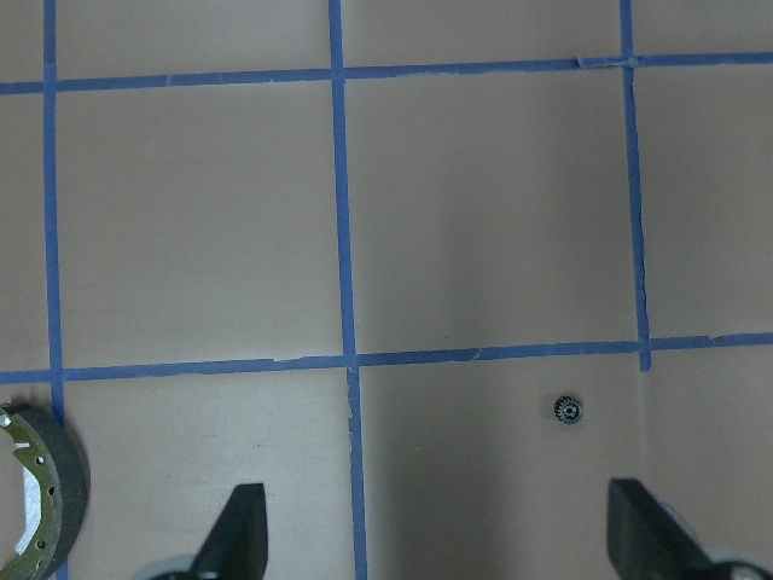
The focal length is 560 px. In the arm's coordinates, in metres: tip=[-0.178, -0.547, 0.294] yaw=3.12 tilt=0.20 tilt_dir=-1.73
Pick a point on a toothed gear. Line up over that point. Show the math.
Toothed gear: at (568, 410)
Spot straight below the gripper: (398, 393)
Error right in the image ≈ 0.138 m
Error up in the image ≈ -0.017 m
Image right, in the arm's axes = (cos(yaw), sin(yaw)) = (cos(3.12), sin(3.12)) = (-1.000, 0.022)
Image up, in the arm's axes = (-sin(yaw), cos(yaw)) = (-0.022, -1.000)
Move = error right * image right + error up * image up = 0.138 * (-1.000, 0.022) + (-0.017) * (-0.022, -1.000) = (-0.138, 0.020) m
Goal = tip + move = (-0.178, -0.547) + (-0.138, 0.020) = (-0.316, -0.527) m
Distance to move = sqrt((-0.138)^2 + 0.020^2) = 0.139 m
Lined up already (within 0.02 m)? 0.139 >= 0.02, so no
